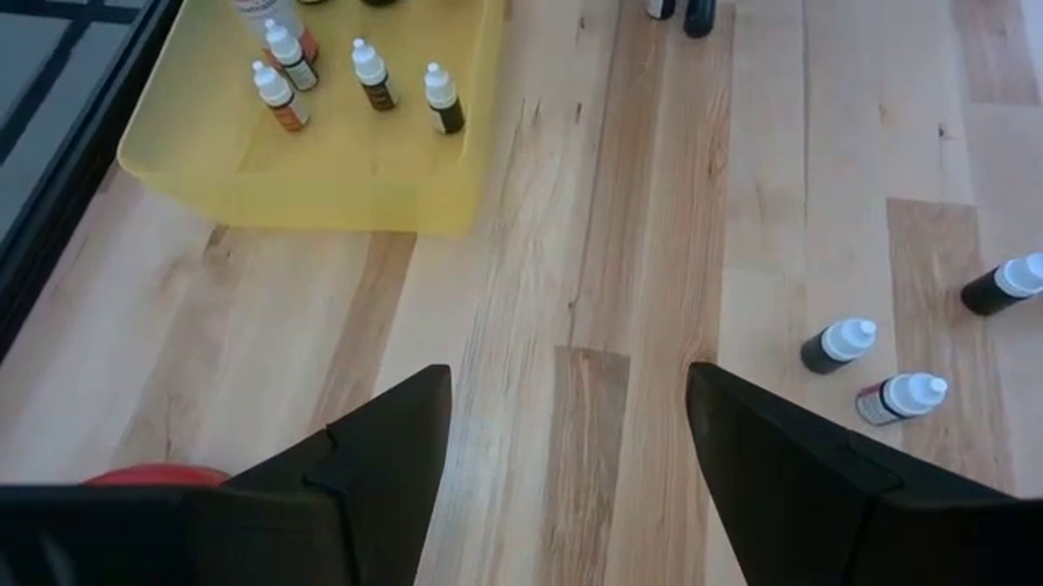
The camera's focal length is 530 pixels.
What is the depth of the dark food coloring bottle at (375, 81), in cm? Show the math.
Actual size ≈ 4.6 cm
Edges: (355, 40), (390, 109)
Apparent size = √((390 - 355)² + (109 - 40)²) = 77 px
Depth = focal length × actual size / apparent size = 530 × 4.6 / 77 = 31.7 cm
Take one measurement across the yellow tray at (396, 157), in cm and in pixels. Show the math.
Actual size ≈ 19.9 cm
Edges: (137, 106), (489, 117)
Apparent size = √((489 - 137)² + (117 - 106)²) = 352 px
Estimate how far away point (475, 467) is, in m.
0.260
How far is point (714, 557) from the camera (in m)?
0.236
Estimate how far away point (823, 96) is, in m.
0.325
